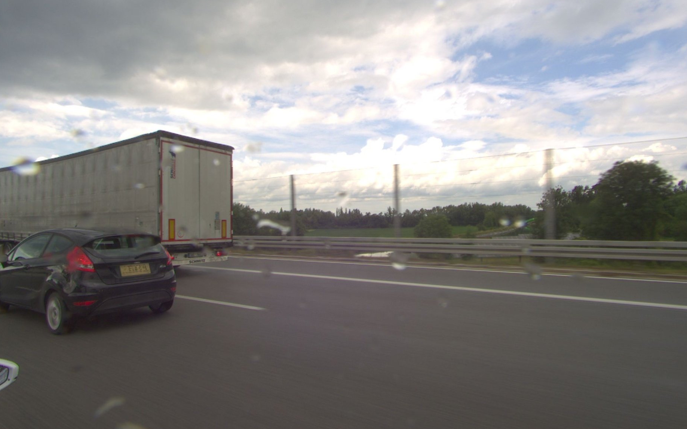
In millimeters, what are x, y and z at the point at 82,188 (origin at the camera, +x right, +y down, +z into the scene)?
(-8887, -846, 12534)

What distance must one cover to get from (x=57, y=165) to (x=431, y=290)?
14.0m

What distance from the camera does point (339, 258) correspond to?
16371 millimetres

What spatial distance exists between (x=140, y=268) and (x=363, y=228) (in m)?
13.3

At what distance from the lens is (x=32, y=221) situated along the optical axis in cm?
1467

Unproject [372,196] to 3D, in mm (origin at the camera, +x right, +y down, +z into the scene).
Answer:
(1351, -780, 17083)

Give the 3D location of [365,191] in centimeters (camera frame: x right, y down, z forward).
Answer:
(103, -105, 1721)

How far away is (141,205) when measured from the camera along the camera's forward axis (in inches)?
414

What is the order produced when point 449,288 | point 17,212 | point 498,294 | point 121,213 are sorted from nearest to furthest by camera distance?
1. point 498,294
2. point 449,288
3. point 121,213
4. point 17,212

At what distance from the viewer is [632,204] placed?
45.4 m

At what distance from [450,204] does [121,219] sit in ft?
38.8

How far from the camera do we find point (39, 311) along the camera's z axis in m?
5.33

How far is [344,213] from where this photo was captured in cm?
1800

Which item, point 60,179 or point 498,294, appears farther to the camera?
point 60,179

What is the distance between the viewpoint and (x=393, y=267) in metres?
13.4

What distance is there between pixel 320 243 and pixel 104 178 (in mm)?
8665

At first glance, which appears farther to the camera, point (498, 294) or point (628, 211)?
point (628, 211)

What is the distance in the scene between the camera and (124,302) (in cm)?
427

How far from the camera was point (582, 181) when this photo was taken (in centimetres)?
1266

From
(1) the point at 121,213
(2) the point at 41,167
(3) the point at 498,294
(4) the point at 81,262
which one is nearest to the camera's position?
(4) the point at 81,262

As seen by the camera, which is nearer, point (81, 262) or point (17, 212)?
point (81, 262)

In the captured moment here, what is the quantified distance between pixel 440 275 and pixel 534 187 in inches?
216

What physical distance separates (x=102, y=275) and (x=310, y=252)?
528 inches
